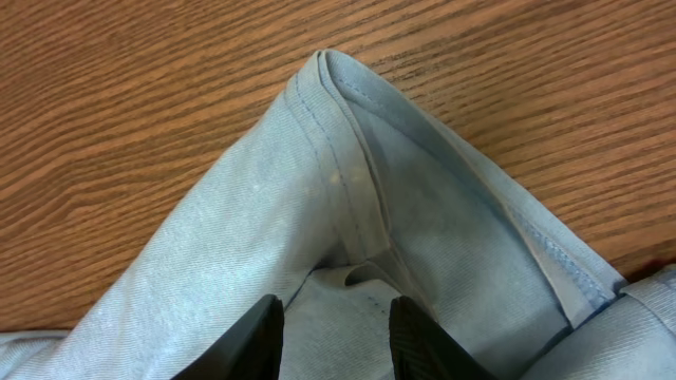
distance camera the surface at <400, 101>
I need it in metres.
0.116
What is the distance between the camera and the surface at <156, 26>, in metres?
0.138
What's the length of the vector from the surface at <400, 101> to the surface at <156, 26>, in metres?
0.103
